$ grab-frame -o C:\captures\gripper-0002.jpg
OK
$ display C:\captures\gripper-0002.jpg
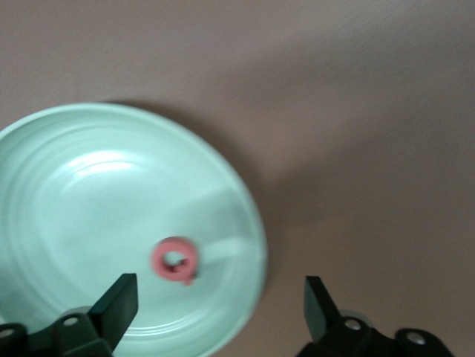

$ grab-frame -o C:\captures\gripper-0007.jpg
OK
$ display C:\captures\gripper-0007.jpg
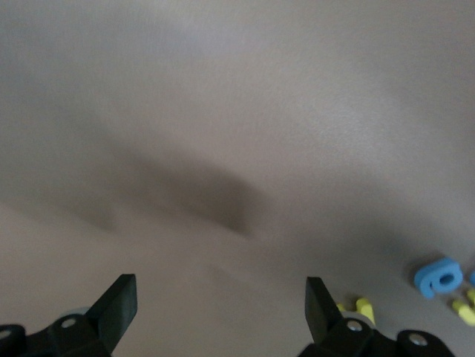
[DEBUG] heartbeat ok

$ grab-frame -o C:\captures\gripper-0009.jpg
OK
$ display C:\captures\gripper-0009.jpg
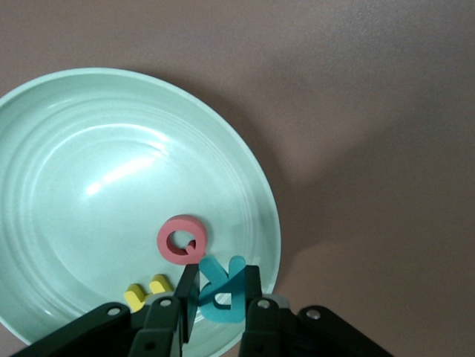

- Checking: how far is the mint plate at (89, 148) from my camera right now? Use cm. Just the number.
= 18.1
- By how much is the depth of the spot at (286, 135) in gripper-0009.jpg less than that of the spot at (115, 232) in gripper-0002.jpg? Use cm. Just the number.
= 2.8
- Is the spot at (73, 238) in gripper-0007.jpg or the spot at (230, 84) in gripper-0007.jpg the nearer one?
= spot at (230, 84) in gripper-0007.jpg
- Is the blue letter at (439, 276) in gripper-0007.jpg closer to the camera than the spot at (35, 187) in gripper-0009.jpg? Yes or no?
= No
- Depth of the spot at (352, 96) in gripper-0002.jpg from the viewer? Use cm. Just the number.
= 18.4
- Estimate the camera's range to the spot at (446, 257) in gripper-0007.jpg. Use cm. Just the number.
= 22.6
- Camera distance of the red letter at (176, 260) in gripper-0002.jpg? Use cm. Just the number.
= 20.9
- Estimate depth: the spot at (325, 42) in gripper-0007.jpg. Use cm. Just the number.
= 17.6
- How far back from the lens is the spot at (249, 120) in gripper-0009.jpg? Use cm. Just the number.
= 17.7
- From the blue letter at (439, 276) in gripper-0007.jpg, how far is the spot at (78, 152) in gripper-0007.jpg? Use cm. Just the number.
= 28.1
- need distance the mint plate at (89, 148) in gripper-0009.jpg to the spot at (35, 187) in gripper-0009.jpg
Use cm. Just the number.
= 4.7
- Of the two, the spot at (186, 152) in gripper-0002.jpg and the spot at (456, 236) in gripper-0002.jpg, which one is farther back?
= spot at (456, 236) in gripper-0002.jpg
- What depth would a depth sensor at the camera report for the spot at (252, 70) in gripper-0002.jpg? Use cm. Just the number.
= 18.0
